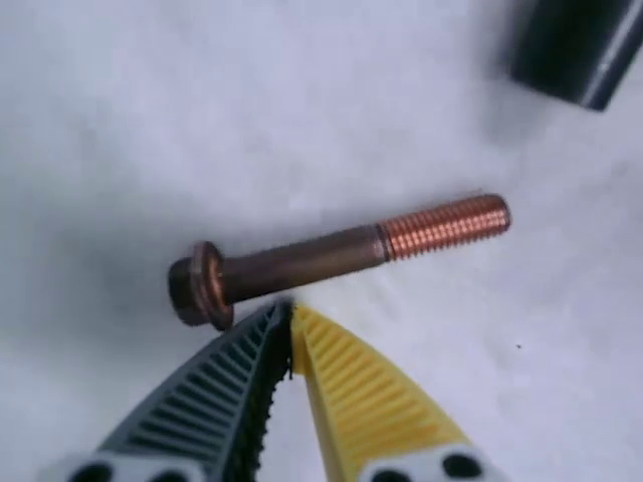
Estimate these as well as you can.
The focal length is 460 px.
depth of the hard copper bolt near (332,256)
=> Approx. 10.6 cm
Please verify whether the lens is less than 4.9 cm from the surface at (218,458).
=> No
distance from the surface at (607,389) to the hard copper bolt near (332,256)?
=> Approx. 9.9 cm
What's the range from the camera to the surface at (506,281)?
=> Approx. 11.6 cm
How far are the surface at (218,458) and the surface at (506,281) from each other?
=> Approx. 8.0 cm
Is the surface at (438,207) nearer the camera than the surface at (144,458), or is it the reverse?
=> The surface at (144,458)
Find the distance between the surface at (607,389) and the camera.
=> Approx. 13.7 cm
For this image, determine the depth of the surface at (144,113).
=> Approx. 9.1 cm
